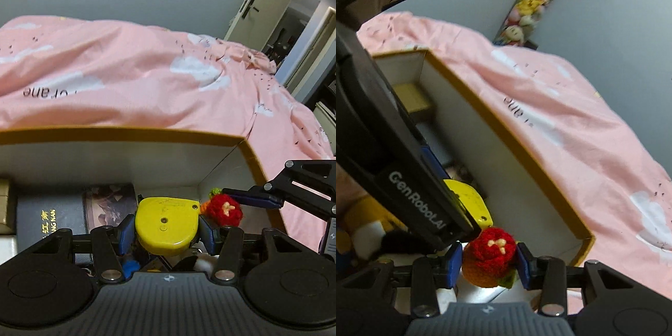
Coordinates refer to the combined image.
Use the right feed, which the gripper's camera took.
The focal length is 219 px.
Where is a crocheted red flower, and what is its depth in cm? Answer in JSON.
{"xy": [490, 258], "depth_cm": 13.0}
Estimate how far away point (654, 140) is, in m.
1.33
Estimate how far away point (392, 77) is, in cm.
24.0
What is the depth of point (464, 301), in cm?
20.8
